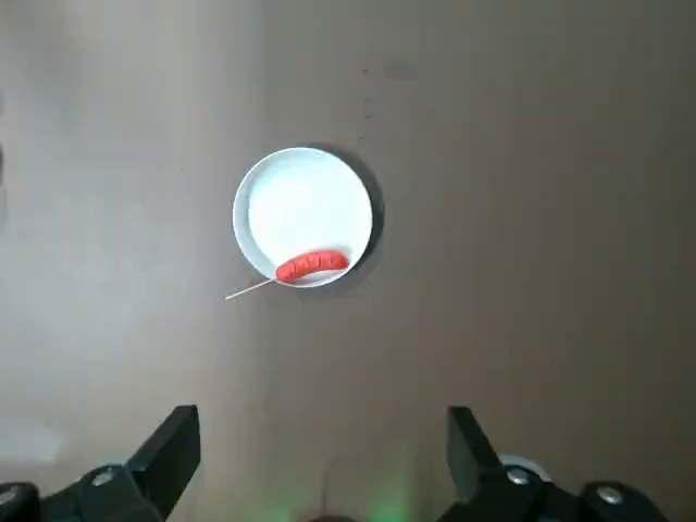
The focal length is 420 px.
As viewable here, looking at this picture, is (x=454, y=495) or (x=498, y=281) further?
(x=454, y=495)

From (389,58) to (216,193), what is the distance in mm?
287

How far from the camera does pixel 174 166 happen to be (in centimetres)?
57.1

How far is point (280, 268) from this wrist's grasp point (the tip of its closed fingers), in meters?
0.43

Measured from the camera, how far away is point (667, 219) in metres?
0.55

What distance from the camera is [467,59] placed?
1.713ft

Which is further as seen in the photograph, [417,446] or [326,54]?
[417,446]

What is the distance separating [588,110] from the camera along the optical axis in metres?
0.53

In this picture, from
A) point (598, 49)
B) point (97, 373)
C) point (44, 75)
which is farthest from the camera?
point (97, 373)

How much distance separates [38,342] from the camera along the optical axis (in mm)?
636

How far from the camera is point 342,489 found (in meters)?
0.66

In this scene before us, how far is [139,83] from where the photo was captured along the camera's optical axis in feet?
1.81

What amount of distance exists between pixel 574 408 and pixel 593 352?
0.289ft

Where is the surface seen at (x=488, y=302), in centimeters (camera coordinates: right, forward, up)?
(19.3, 58.3, -5.5)

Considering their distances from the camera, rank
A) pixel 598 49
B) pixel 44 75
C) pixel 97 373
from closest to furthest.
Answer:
1. pixel 598 49
2. pixel 44 75
3. pixel 97 373

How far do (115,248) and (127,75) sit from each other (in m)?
0.23

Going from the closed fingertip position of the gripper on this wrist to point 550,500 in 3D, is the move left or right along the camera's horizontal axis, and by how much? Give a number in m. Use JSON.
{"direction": "right", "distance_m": 0.053}

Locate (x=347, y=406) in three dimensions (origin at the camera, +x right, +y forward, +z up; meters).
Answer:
(-0.003, 0.628, -0.214)

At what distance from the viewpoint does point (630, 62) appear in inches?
20.14

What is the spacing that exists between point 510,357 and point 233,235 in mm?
427

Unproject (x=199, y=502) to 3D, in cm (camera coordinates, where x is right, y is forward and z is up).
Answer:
(-24.3, 67.8, -39.0)

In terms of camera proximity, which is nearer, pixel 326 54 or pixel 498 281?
pixel 326 54

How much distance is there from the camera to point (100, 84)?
1.818 feet

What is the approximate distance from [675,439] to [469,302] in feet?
1.21

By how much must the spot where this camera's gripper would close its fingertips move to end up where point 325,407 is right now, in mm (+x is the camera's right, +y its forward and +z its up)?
(-27, 474, -162)

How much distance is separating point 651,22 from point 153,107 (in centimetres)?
62.9

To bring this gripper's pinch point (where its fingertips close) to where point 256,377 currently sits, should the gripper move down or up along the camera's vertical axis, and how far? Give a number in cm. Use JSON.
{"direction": "down", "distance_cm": 11.7}
